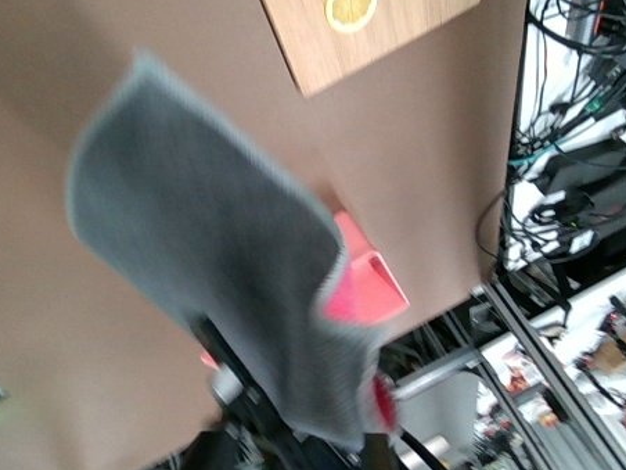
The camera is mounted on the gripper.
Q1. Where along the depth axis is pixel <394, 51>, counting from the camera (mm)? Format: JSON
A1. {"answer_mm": 671}

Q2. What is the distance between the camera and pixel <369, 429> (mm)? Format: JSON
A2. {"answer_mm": 262}

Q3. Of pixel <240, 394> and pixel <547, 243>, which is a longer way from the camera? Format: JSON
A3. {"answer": "pixel <547, 243>"}

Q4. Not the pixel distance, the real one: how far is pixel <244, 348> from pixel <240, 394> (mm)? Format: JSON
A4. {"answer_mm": 25}

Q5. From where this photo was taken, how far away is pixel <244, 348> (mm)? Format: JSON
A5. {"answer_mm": 301}

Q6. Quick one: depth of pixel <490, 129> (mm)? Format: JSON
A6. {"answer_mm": 891}

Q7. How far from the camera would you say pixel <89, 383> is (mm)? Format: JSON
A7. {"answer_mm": 978}

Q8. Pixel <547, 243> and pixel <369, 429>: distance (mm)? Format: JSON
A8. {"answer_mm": 1214}

